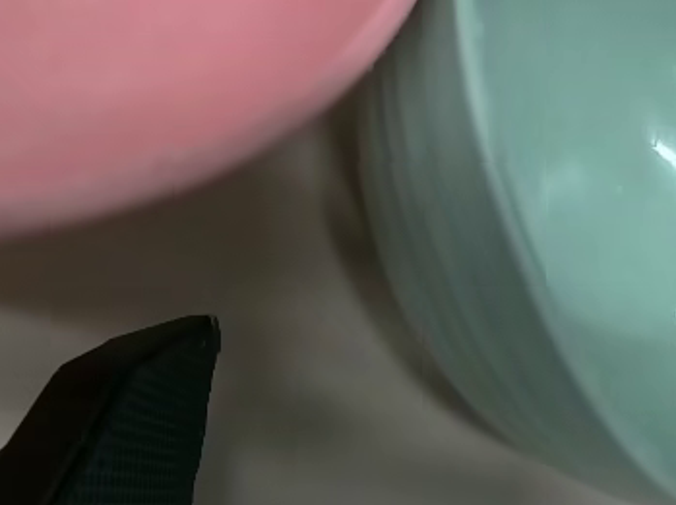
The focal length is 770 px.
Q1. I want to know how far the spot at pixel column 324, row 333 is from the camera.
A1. In this image, the depth of the spot at pixel column 324, row 333 is roughly 5.4 in.

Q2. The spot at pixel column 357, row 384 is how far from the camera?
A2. Looking through the camera, the spot at pixel column 357, row 384 is about 5.5 in away.

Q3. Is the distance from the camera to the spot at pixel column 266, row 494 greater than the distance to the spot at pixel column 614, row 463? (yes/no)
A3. yes

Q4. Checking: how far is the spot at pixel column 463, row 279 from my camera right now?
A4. From the viewpoint of this photo, the spot at pixel column 463, row 279 is 4.0 in away.

